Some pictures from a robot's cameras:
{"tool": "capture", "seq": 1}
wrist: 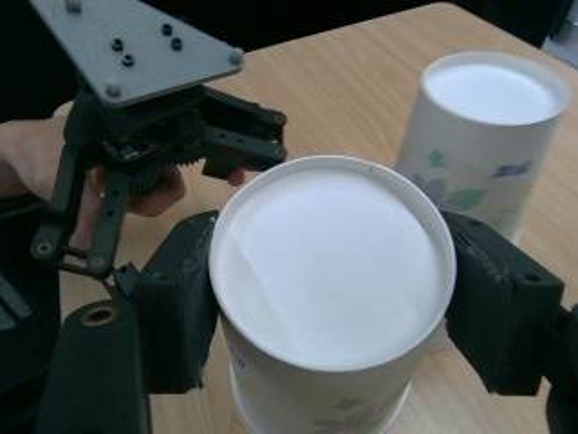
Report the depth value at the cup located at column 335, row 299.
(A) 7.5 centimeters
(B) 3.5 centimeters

(A)

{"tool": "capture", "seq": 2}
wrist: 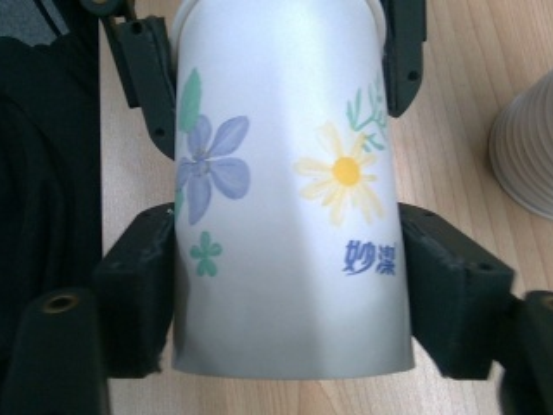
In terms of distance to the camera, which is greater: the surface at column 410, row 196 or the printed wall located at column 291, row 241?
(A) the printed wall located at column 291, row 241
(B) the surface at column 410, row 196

(B)

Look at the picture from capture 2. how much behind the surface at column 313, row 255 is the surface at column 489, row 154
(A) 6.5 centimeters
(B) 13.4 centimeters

(B)

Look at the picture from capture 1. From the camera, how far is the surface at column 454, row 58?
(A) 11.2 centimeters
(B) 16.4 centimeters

(B)

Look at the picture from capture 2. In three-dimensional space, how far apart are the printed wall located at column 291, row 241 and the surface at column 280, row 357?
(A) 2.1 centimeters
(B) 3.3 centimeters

(A)

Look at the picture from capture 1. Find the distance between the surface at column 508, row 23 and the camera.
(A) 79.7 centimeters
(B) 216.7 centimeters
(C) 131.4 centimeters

(C)

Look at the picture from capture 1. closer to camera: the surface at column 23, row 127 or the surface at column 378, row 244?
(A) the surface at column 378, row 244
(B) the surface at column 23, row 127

(A)

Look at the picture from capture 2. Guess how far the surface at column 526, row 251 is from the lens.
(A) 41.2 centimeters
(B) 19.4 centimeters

(B)

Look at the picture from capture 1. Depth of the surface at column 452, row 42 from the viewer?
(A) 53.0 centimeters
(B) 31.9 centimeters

(A)

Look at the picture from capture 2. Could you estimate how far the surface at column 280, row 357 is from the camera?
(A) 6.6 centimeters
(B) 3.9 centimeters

(A)

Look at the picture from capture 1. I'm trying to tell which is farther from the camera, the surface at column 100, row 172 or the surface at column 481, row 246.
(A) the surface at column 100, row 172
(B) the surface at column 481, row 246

(A)

